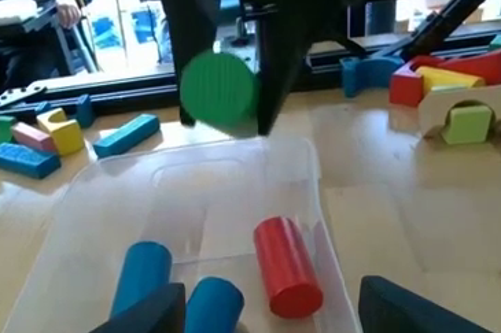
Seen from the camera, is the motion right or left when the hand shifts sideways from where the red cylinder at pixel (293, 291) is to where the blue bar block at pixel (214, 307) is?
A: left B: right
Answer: A
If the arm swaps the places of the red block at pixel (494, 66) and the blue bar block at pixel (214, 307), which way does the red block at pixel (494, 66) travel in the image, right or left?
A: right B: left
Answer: B
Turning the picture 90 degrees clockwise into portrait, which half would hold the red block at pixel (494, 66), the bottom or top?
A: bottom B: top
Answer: A
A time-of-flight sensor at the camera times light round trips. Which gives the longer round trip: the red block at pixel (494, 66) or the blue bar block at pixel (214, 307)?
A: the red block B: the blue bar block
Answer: A
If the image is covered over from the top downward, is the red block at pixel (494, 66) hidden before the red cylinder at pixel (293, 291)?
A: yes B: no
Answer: A
